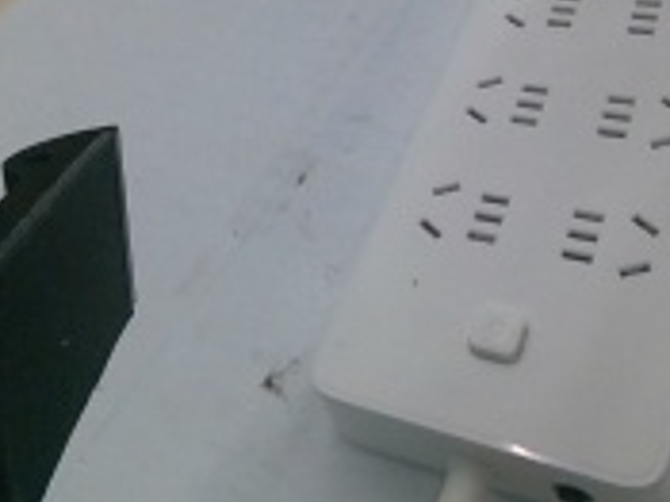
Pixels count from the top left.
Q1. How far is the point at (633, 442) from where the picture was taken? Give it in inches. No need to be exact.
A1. 7 inches.

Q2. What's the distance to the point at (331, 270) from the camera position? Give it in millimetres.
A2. 265 millimetres.

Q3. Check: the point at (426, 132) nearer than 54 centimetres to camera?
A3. Yes.

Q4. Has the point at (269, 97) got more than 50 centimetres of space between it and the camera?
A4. No.

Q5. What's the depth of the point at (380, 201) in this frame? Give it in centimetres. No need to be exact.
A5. 27 centimetres.

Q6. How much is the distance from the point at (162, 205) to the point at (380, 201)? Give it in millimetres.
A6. 80 millimetres.

